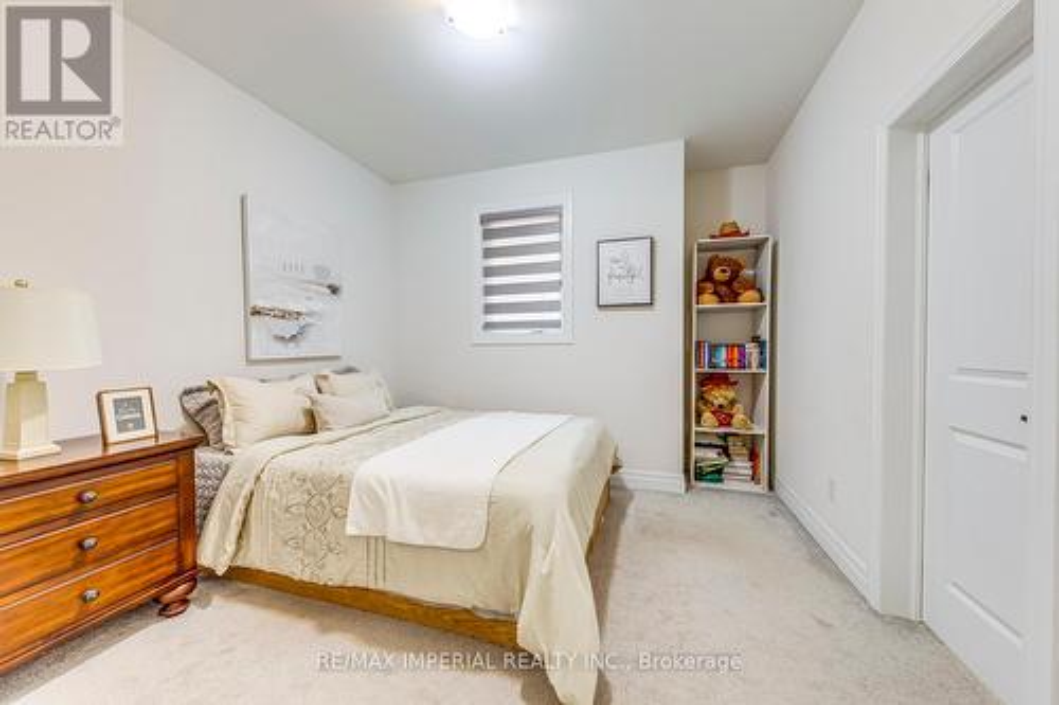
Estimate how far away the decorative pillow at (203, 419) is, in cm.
206.1
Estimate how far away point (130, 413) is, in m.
1.669
